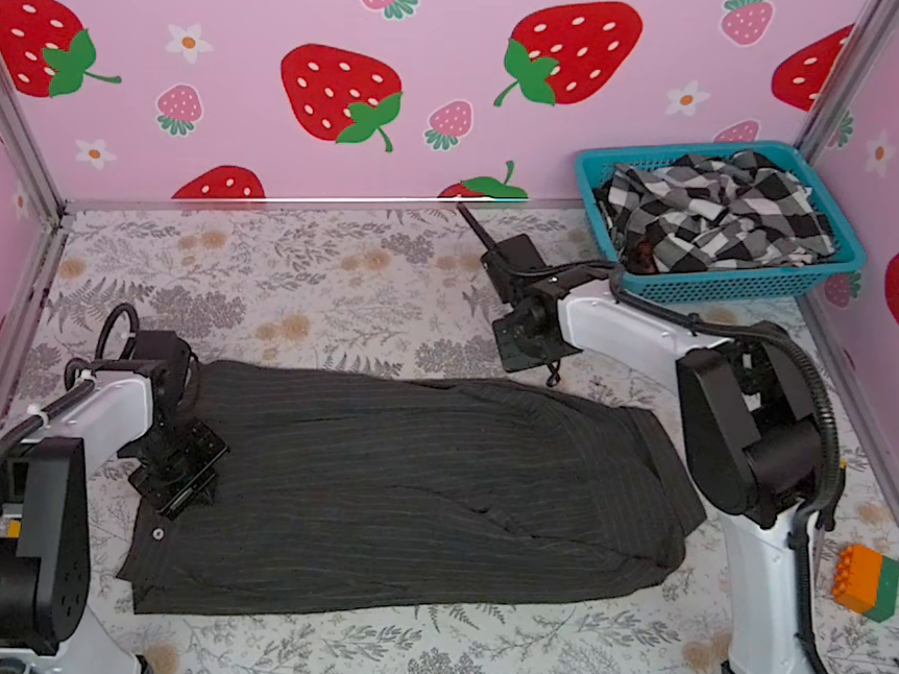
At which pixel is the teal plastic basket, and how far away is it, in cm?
(669, 217), 107.7 cm
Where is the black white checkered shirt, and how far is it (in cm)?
(669, 216), 107.7 cm
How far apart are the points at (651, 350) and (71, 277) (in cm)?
85.0
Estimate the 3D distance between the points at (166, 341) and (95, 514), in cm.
26.8
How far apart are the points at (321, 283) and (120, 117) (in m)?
0.387
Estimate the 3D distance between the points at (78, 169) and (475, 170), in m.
0.631
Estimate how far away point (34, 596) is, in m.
0.464
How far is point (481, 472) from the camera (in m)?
0.931
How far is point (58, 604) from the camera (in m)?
0.472
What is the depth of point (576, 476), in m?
0.906
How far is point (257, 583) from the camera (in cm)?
84.9
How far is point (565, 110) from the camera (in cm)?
113.5
